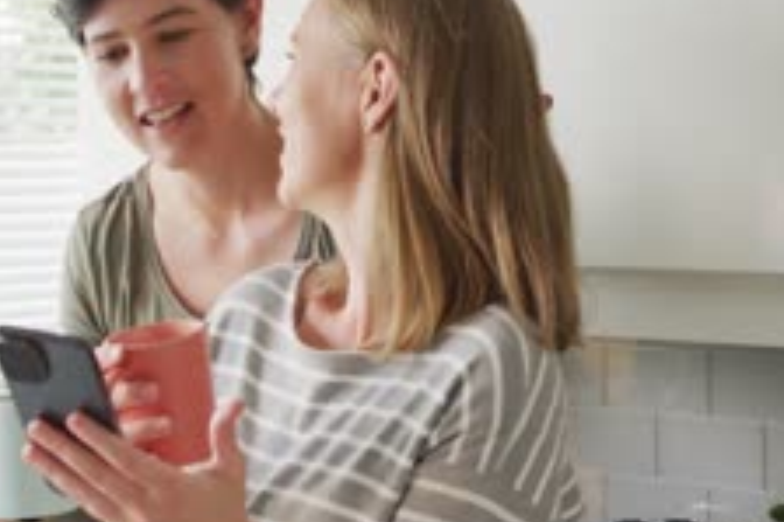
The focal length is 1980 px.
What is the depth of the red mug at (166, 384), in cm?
140.3
